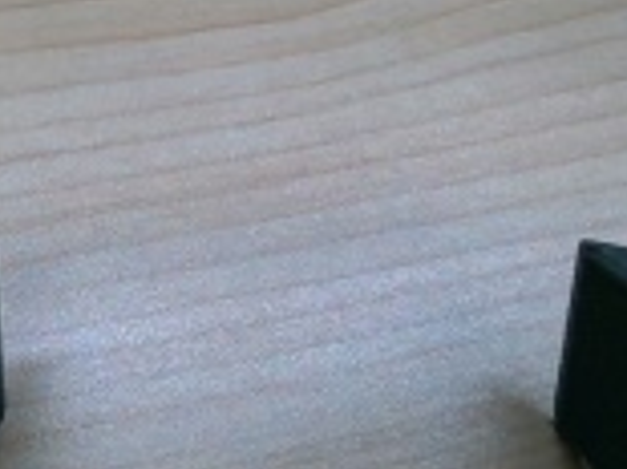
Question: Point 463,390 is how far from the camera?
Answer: about 11.4 centimetres

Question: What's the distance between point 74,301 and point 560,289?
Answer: about 6.5 centimetres

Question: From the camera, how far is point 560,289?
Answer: about 12.3 centimetres

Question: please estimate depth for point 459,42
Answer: about 14.3 centimetres

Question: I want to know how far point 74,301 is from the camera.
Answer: about 11.3 centimetres

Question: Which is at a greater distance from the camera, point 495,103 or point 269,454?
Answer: point 495,103

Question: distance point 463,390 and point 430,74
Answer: about 5.1 centimetres

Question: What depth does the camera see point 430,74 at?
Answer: about 13.9 centimetres

